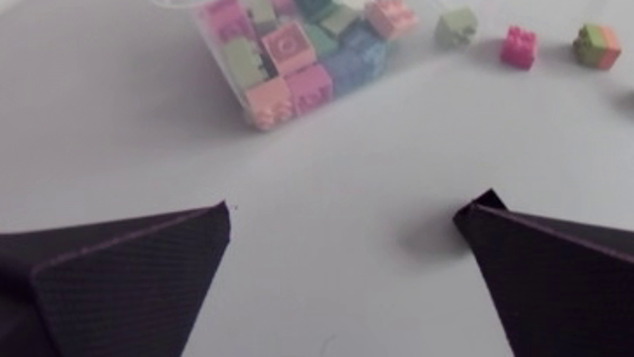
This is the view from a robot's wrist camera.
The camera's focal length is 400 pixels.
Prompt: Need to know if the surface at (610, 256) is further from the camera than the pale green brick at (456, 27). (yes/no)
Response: no

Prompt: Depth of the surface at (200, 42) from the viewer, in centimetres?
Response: 36.5 cm

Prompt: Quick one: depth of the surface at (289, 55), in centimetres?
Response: 23.8 cm

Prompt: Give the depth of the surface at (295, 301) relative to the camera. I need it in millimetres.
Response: 262 mm

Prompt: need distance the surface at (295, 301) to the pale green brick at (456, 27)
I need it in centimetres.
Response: 25.1 cm

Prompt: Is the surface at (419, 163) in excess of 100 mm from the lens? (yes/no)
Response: yes

